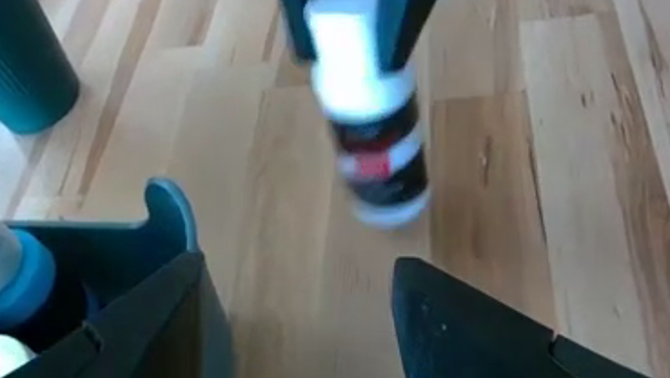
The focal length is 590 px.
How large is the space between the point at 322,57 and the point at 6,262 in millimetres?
122

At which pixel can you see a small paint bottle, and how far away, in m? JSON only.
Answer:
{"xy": [365, 104], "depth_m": 0.198}

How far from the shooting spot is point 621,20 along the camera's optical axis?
30.3cm

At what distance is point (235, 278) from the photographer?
0.258 metres

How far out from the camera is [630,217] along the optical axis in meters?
0.244

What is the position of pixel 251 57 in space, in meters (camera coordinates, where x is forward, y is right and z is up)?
(0.343, -0.050, 0.078)

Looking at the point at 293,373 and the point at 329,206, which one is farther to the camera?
the point at 329,206

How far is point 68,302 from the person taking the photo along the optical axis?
200 millimetres

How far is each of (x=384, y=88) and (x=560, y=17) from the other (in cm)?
16.1

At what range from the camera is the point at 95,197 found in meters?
0.303

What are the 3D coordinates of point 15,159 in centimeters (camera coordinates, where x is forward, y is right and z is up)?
(33.3, -19.4, 1.8)

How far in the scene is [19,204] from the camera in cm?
31.1

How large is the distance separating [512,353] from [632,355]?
16.6 centimetres

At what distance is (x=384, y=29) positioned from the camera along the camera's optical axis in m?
0.180

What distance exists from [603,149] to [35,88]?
0.962 ft

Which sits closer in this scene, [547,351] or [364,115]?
[547,351]

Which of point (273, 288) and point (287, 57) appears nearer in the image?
point (273, 288)

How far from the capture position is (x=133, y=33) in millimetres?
382
